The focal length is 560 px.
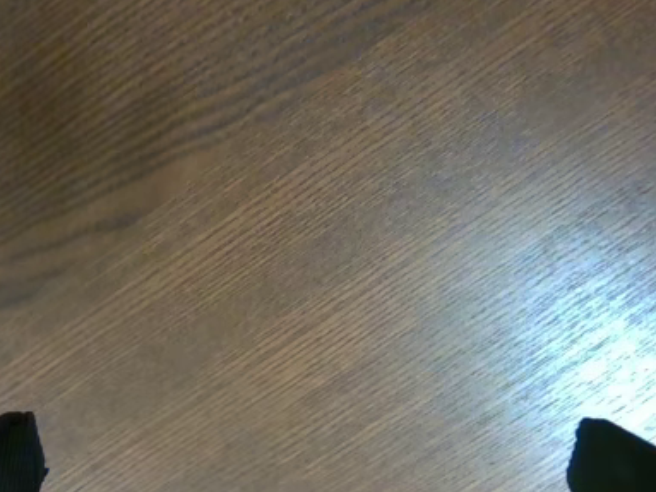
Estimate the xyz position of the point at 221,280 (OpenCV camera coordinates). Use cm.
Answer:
(-4.2, 1.3, 21.9)

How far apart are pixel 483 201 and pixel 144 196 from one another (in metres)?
0.132

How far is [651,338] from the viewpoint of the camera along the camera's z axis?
0.774 ft

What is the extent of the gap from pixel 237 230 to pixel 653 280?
0.557ft

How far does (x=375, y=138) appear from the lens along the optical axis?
0.700ft

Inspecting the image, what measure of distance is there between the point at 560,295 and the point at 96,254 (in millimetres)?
186

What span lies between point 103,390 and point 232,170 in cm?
10.4

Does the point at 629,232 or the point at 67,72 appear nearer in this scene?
the point at 67,72

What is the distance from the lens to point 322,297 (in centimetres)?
22.3

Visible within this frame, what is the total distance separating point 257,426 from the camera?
0.230 meters

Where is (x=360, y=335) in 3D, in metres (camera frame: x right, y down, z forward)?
(0.013, 0.036, 0.227)

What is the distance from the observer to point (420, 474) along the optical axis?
239 mm

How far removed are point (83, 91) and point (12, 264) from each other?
0.240ft

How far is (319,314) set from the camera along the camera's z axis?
0.734 ft

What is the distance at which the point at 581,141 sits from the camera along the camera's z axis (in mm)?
219

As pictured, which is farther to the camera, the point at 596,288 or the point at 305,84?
the point at 596,288

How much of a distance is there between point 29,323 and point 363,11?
0.177m

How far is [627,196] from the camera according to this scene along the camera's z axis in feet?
0.736

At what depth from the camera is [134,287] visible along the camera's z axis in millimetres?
216

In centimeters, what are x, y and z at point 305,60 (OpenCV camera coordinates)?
(-0.9, -6.9, 20.6)
